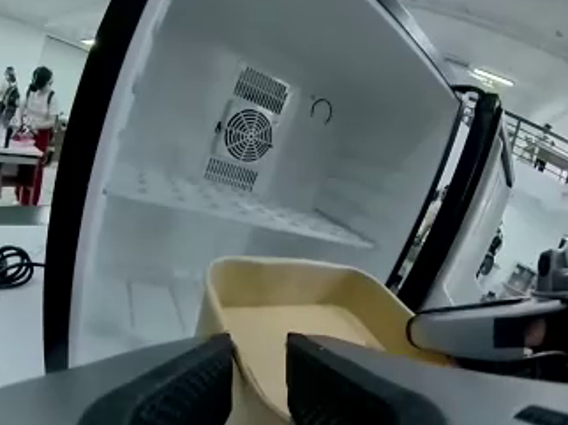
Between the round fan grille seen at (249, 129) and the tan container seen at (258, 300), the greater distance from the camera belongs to the round fan grille.
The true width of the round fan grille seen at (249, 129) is 74 mm.
